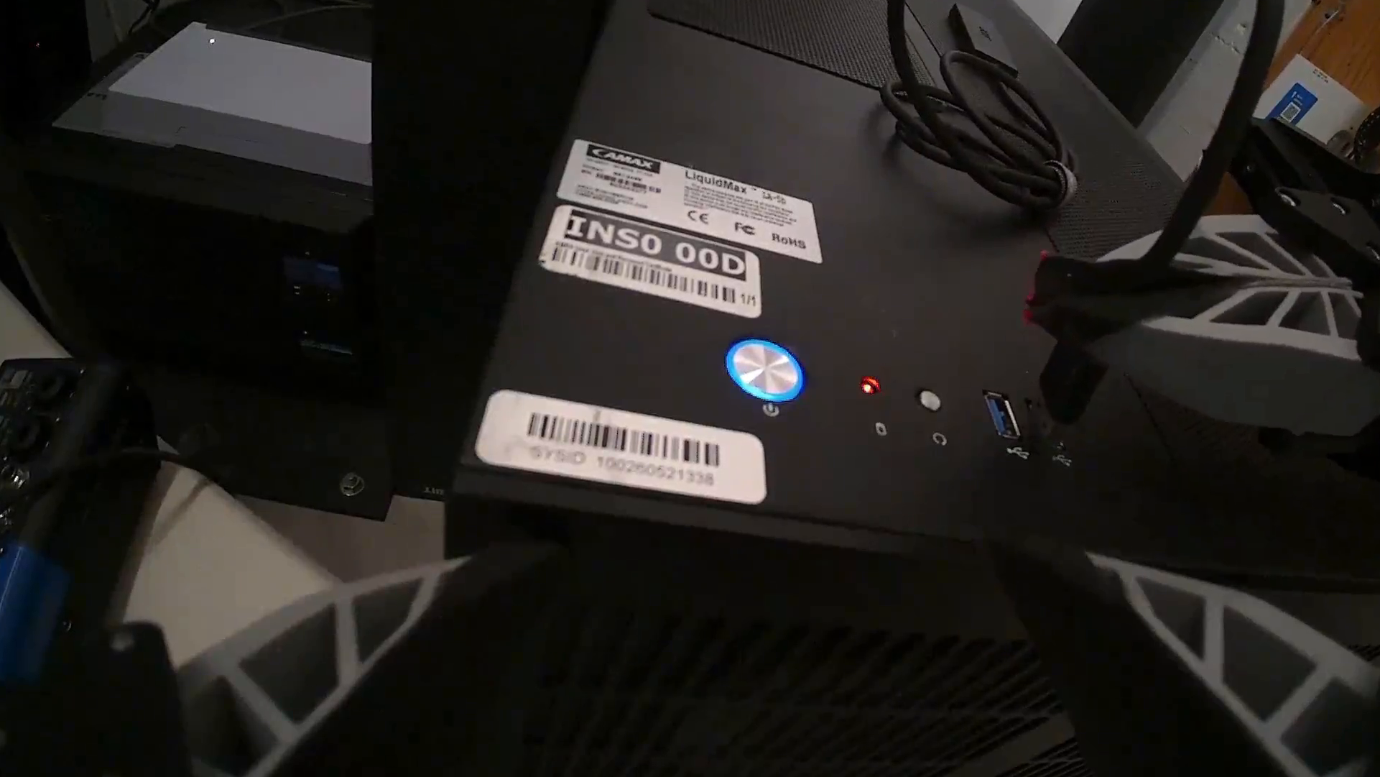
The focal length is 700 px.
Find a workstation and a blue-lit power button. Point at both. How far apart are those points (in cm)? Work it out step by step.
Workstation: pixel (649, 342), depth ≈ 14.4 cm
Blue-lit power button: pixel (764, 371), depth ≈ 15.0 cm
Difference in the image plane ≈ 2.4 cm
Depth difference = 15.0 − 14.4 = 0.6 cm
Total distance = √(difference in the image plane² + depth difference²) = √(2.4² + 0.6²) = 2.5 cm
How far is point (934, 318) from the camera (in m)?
0.189
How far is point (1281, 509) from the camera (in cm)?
18.7
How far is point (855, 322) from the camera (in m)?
0.175
